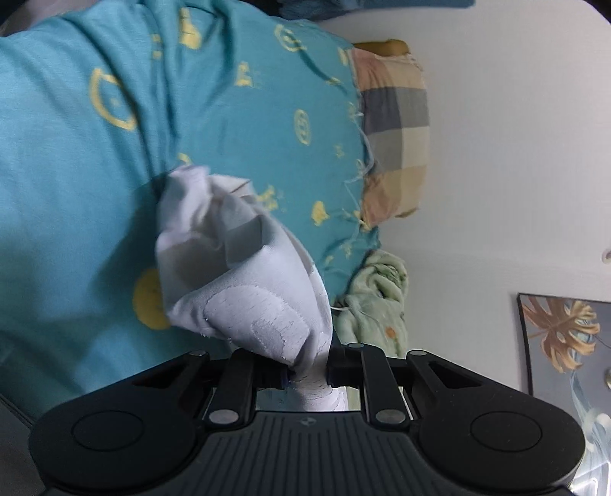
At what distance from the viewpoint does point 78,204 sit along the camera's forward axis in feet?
0.56

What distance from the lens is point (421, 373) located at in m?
0.08

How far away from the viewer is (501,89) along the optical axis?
85.3cm

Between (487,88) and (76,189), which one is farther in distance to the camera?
(487,88)

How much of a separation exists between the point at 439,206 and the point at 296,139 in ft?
3.50

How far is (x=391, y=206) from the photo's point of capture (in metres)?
1.15

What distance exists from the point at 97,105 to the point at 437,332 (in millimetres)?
1251

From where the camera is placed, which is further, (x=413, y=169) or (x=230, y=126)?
(x=413, y=169)

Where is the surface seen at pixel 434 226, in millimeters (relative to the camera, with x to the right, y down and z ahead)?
(669, -217, 1421)

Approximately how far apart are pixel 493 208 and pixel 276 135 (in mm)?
1251

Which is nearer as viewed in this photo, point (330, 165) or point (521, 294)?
point (330, 165)

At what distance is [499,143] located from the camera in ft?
3.32

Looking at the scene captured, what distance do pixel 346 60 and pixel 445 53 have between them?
0.55 m

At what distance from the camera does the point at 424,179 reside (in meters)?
1.19

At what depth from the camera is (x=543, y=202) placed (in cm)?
106.7

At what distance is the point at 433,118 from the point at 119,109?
4.153ft

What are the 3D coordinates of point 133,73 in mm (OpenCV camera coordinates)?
(-161, -177, 180)

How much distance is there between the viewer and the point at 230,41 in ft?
1.02

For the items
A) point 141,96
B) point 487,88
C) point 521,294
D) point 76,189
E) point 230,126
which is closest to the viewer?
point 76,189

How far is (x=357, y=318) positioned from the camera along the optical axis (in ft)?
2.44

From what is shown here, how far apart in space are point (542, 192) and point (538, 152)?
210 millimetres

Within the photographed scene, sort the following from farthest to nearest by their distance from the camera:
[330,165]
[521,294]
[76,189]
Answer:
[521,294]
[330,165]
[76,189]

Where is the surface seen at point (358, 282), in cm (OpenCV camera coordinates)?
(16.3, 5.3, 94.4)
